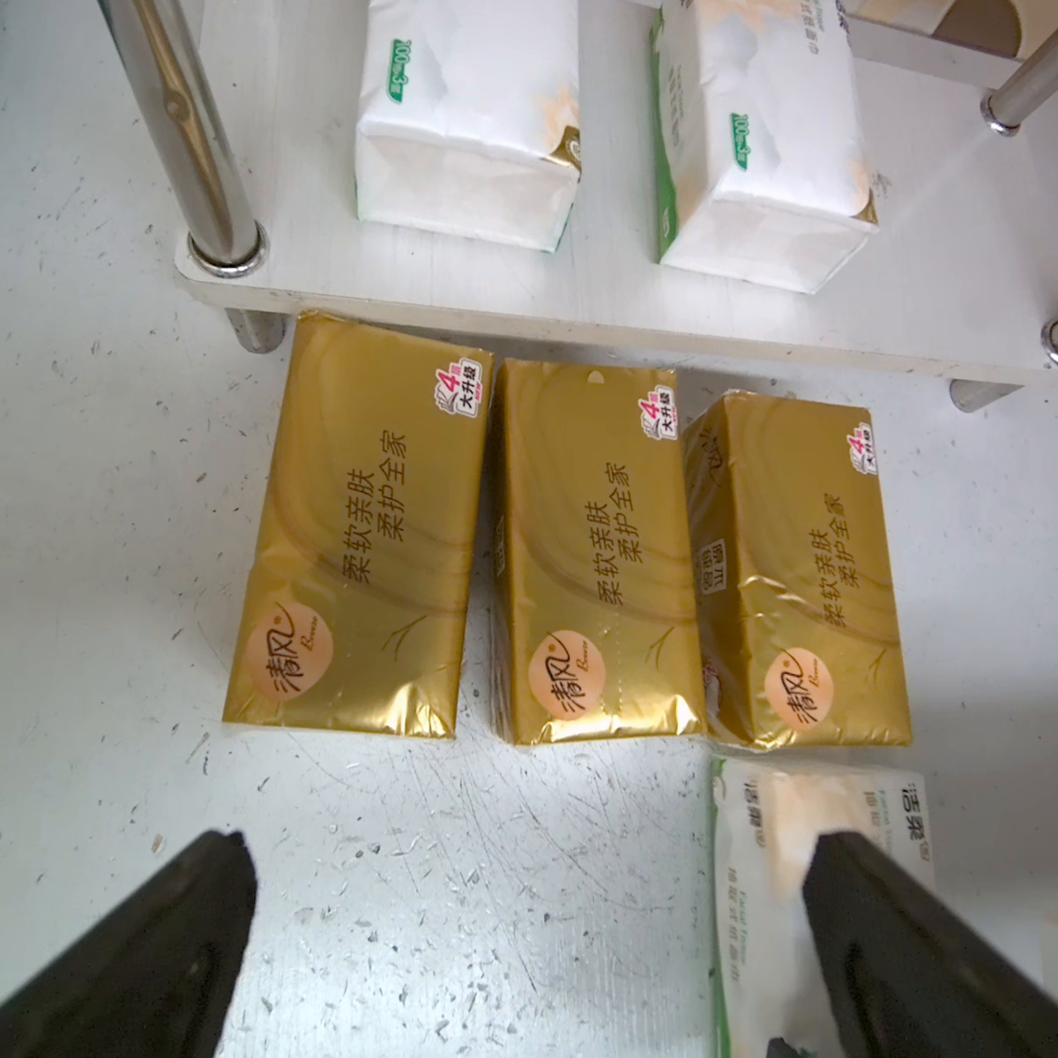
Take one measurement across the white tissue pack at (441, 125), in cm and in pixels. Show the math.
Real size ≈ 8.5 cm
Endpoints: (357, 125), (578, 125)
Size in the image = 578 - 357 = 221 px
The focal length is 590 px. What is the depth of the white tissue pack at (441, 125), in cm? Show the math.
Depth = focal length × real size / size in the image = 590 × 8.5 / 221 = 22.7 cm
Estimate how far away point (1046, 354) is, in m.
0.347
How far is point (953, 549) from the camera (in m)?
0.380
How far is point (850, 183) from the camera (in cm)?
26.3
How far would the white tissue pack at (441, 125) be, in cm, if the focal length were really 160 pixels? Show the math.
Depth = focal length × real size / size in the image = 160 × 8.5 / 221 = 6.2 cm
